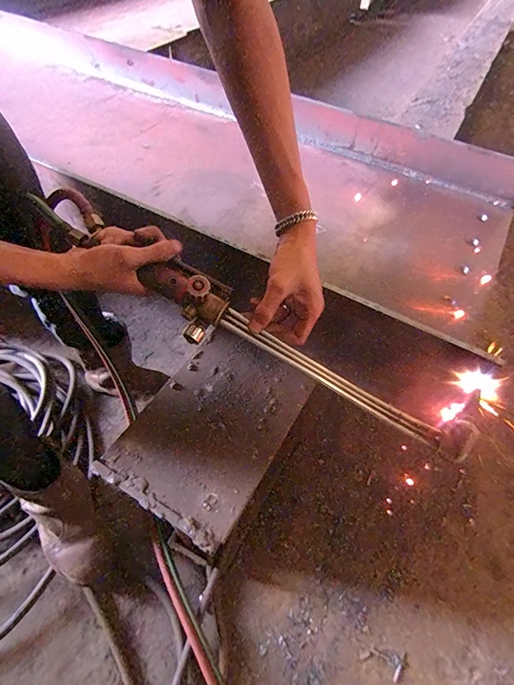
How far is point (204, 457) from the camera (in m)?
0.533
